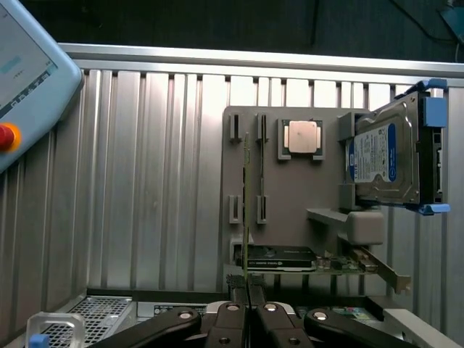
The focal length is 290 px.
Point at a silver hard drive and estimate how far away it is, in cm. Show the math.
Position in the image: (380, 159)
Opposite edges: (383, 107), (383, 202)
Size in the image = 202 − 107 = 95 px
True size ≈ 10.1 cm
Distance = focal length × true size ÷ size in the image = 290 × 10.1 ÷ 95 = 30.8 cm
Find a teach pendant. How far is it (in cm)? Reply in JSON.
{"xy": [25, 80], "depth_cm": 35.9}
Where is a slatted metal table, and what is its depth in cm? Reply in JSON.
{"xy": [145, 181], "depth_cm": 39.4}
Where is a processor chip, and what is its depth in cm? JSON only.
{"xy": [303, 137], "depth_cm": 38.2}
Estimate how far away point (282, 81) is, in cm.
41.1
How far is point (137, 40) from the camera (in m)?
1.251
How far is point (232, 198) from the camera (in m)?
0.382
